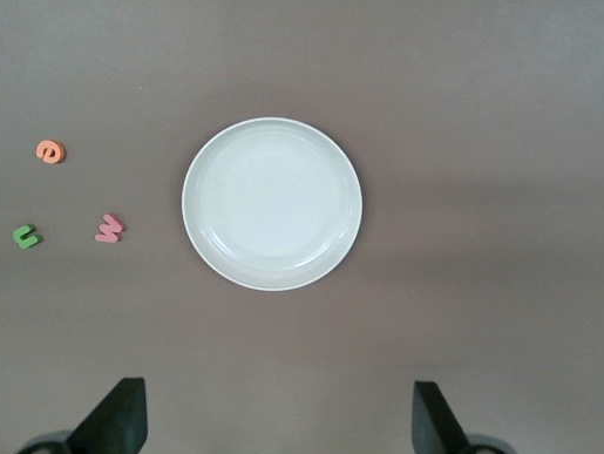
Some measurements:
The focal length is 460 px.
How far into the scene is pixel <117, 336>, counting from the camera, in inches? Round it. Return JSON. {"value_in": 23}
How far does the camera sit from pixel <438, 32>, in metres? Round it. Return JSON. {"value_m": 0.47}
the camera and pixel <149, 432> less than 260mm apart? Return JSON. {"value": false}
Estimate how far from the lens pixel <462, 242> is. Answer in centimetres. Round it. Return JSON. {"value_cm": 54}
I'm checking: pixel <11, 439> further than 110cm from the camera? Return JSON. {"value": false}
